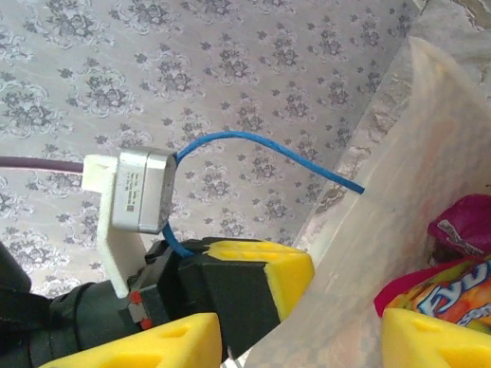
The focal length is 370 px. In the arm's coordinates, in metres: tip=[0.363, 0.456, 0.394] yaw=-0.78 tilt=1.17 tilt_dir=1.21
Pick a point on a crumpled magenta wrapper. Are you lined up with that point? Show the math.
Crumpled magenta wrapper: pixel (484, 221)
Where the gripper would land if lowered straight down: right of the image
Gap right in the image ≈ -0.013 m
Gap up in the image ≈ 0.115 m
Image right, in the arm's axes = (cos(yaw), sin(yaw)) = (cos(-0.78), sin(-0.78)) = (0.711, -0.703)
Image up, in the arm's axes = (-sin(yaw), cos(yaw)) = (0.703, 0.711)
Move = gap right · image right + gap up · image up = -0.013 · (0.711, -0.703) + 0.115 · (0.703, 0.711) = (0.072, 0.091) m
Target = tip + move = (0.363, 0.456) + (0.072, 0.091) = (0.435, 0.547) m
Distance to move = √(0.072² + 0.091²) = 0.116 m
Lined up (within 0.02 m)? 0.116 ≥ 0.02, so no
